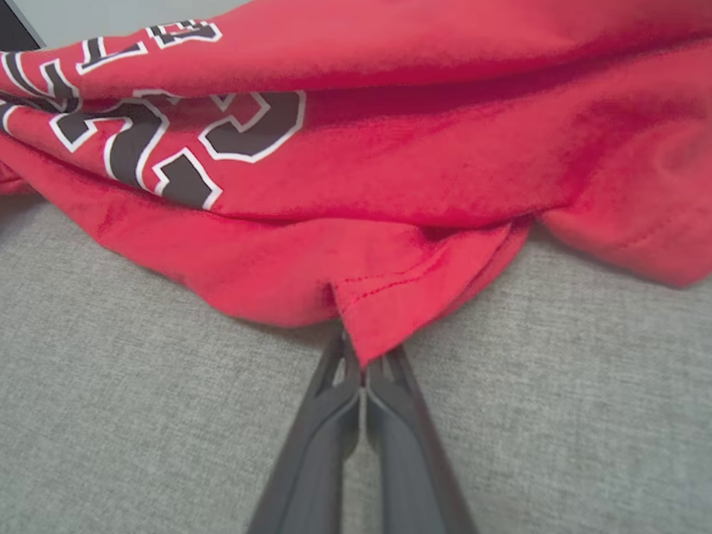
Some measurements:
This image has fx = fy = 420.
Measured from the camera, is pixel (184, 142) farther than pixel (629, 297)?
Answer:
yes
Which is nearer to us in this shot, pixel (19, 72) or pixel (273, 292)?
Answer:
Depth-wise, of pixel (19, 72) and pixel (273, 292), the nearer is pixel (273, 292).
How far from the camera would you say pixel (224, 189) is? No need to be exact.
Answer:
The camera is separated from pixel (224, 189) by 15 centimeters.
